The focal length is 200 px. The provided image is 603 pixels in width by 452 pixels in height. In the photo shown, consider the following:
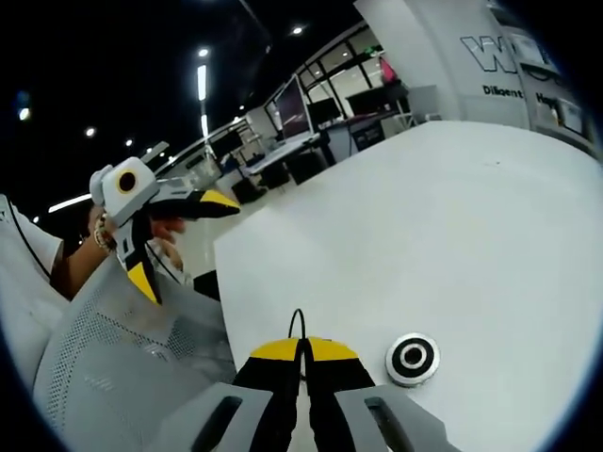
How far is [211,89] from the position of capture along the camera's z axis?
268.5 cm

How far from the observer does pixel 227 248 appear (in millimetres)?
447

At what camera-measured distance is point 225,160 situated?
3.369 meters

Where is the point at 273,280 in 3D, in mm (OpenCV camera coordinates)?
(-44, 60, 277)

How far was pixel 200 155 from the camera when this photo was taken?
441.6 cm

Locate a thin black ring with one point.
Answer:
(297,325)

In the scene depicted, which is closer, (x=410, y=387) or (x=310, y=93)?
(x=410, y=387)

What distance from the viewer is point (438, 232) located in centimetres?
21.2

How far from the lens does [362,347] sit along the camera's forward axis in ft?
0.490

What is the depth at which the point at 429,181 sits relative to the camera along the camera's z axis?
0.312m

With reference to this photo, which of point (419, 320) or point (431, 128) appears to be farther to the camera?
point (431, 128)

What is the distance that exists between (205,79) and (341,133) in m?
2.527

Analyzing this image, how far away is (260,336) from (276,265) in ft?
0.406

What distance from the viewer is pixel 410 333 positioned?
12.7 centimetres

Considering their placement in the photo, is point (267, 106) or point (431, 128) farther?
point (267, 106)

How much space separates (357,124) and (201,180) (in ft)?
14.011

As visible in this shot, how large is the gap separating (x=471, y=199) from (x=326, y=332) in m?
0.285

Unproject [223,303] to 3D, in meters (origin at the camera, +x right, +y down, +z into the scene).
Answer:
(-0.124, 0.101, 0.278)
